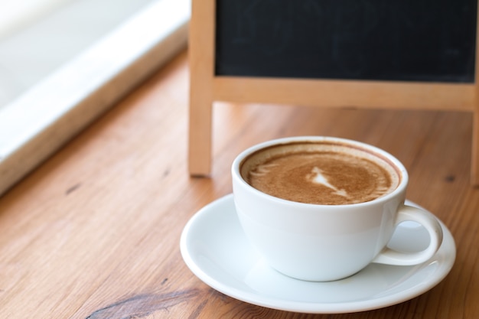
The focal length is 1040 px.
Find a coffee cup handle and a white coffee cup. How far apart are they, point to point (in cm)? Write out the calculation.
Coffee cup handle: at (418, 255), depth ≈ 57.4 cm
White coffee cup: at (327, 225), depth ≈ 55.4 cm
Offset across the image ≈ 5.5 cm
Depth offset = 57.4 - 55.4 = 2.0 cm
Distance = √(offset across the image² + depth offset²) = √(5.5² + 2.0²) = 5.9 cm
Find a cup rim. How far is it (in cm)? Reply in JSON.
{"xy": [320, 138], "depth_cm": 63.2}
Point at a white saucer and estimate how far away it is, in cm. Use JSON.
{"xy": [285, 293], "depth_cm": 57.3}
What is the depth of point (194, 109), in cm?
73.3
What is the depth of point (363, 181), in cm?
59.6
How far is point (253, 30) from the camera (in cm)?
72.0
